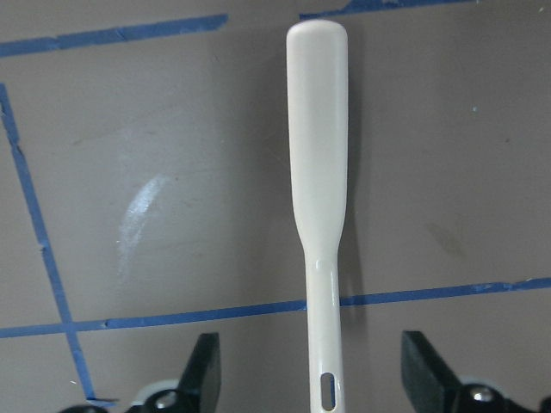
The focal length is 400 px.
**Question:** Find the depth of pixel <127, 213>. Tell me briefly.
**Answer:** Maybe 33.8 centimeters.

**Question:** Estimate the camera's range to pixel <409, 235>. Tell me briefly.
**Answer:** Estimated at 34.1 centimeters.

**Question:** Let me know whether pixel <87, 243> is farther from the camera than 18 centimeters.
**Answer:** yes

